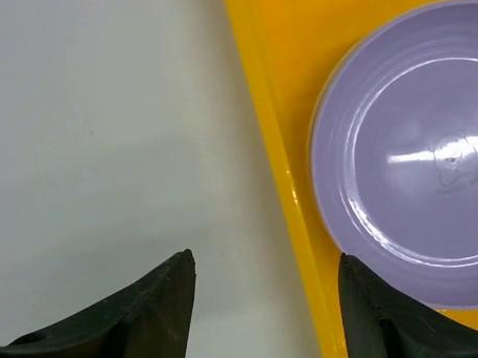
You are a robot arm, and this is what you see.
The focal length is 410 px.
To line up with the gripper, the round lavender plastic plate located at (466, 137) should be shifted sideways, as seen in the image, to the left.
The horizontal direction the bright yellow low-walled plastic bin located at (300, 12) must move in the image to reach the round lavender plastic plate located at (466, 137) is right.
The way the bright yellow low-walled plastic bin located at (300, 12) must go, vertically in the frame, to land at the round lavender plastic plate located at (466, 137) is down.
